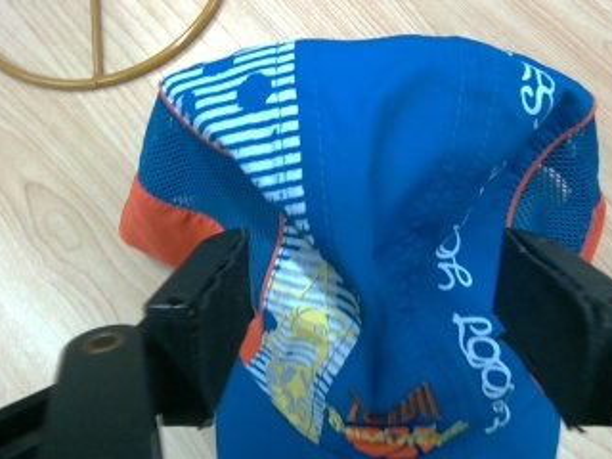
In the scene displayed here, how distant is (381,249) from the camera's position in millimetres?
112

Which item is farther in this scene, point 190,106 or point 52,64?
point 52,64

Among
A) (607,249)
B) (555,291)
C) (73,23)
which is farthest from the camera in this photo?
(73,23)

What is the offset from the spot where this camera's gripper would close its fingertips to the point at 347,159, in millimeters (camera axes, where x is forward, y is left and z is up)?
(-12, 8, 23)

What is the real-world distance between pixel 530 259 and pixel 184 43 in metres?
0.22

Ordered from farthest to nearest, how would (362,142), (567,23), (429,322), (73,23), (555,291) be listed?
(73,23), (567,23), (429,322), (362,142), (555,291)

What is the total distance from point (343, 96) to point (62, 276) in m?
0.18

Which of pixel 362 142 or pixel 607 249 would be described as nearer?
pixel 362 142

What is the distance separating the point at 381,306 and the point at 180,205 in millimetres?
94

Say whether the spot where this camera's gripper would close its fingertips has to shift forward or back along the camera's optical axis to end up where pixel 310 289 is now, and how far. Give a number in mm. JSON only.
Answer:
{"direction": "forward", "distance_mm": 22}

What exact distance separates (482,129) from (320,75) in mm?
44

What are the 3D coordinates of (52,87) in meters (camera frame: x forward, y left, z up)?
(0.232, 0.134, 0.076)

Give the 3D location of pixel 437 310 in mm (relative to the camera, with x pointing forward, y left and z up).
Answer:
(132, -43, -26)

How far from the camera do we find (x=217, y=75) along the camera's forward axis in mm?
116

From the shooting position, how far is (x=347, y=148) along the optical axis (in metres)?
0.10

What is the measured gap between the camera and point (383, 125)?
0.10 m

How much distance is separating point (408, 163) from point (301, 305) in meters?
0.06

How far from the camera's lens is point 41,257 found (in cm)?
21.7

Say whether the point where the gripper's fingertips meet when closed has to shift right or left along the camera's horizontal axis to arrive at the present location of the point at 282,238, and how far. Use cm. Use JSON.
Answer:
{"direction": "left", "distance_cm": 2.6}

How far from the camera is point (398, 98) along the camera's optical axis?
0.10m

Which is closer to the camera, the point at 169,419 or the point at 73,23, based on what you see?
the point at 169,419

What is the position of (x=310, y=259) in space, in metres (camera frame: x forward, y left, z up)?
(0.133, -0.002, -0.009)

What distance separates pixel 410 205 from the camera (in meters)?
0.11

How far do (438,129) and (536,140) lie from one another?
42 mm

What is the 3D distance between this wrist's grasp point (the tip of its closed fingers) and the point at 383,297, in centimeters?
1.4

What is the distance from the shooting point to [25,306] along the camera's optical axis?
0.21m

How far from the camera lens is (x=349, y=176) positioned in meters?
0.10
